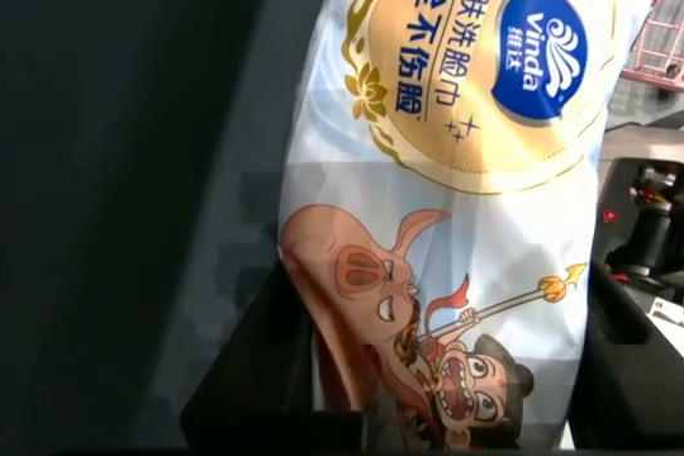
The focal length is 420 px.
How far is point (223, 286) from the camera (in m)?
0.211
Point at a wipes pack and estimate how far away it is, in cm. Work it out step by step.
Location: (456, 88)
Opposite edges: (284, 181), (591, 239)
Span in the image = sqrt((591 - 284)^2 + (239 - 181)^2) = 312 px
Real span: about 6.9 cm
Depth = focal length * real span / span in the image = 420 * 6.9 / 312 = 9.3 cm
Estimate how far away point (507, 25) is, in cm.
8.2
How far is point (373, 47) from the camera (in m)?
0.093
